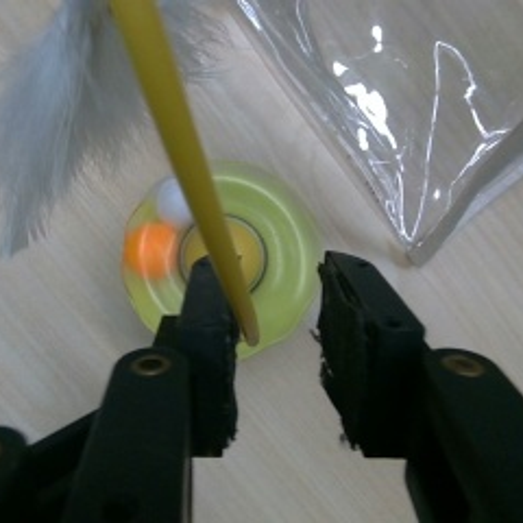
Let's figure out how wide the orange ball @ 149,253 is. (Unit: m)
0.021 meters

